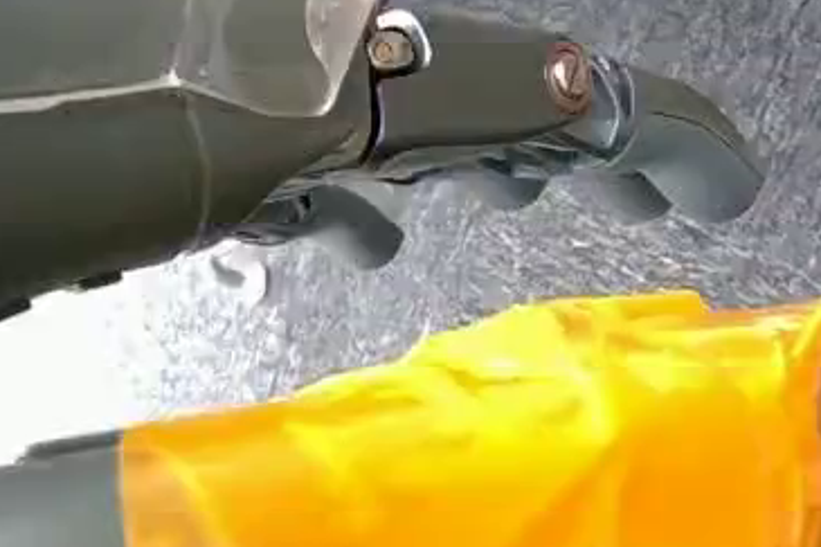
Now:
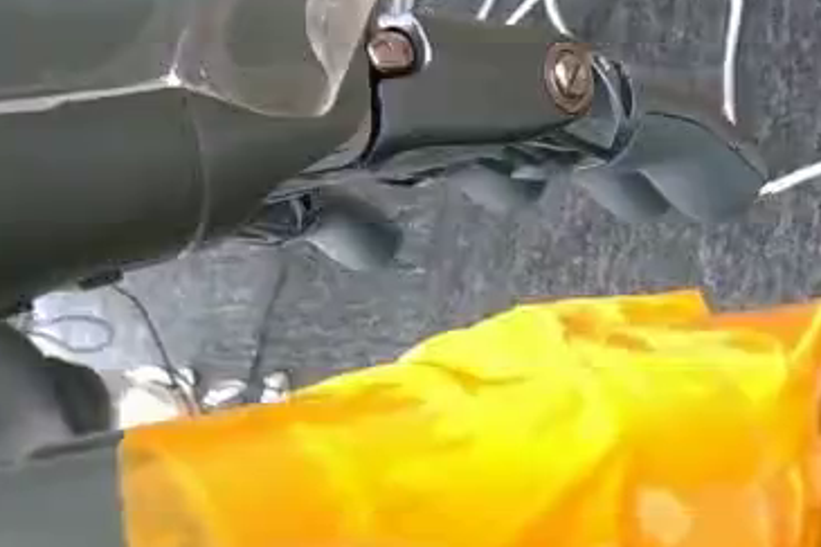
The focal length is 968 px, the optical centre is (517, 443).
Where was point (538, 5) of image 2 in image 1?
out of view
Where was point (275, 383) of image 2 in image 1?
hidden
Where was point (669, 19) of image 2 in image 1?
out of view
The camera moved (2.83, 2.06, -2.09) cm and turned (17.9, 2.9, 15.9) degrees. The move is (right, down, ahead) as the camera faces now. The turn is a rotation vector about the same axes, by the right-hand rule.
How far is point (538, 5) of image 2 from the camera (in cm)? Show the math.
Same point in image 1: out of view, so can't triangulate
Depth ≈ 84.1 cm
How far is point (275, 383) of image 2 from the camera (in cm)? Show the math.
Same point in image 1: hidden, so can't triangulate
Depth ≈ 105.8 cm
